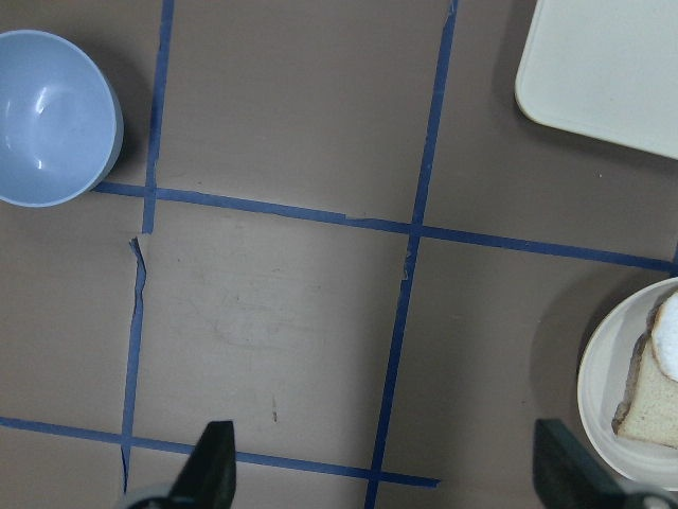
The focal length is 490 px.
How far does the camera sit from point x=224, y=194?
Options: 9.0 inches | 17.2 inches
17.2 inches
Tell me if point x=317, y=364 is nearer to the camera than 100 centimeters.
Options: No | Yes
Yes
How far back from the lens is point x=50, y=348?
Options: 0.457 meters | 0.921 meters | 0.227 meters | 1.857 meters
0.457 meters
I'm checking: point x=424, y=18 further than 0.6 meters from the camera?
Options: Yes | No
No
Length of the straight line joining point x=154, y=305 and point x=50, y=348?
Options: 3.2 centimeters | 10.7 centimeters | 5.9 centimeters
10.7 centimeters
